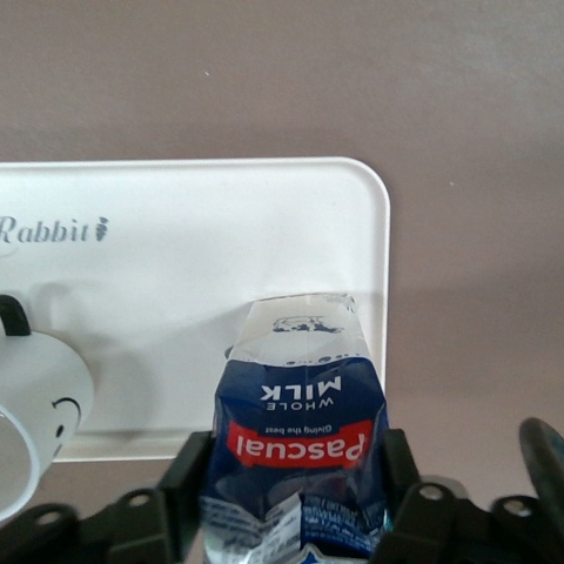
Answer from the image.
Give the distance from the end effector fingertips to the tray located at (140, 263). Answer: Approx. 20.3 cm
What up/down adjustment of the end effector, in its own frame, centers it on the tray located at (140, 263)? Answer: 5.6 cm up
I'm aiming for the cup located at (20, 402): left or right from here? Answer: Left
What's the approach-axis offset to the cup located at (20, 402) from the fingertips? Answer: Approx. 9.5 cm
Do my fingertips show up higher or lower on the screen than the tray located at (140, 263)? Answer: Lower
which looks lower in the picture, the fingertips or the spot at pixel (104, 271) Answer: The fingertips
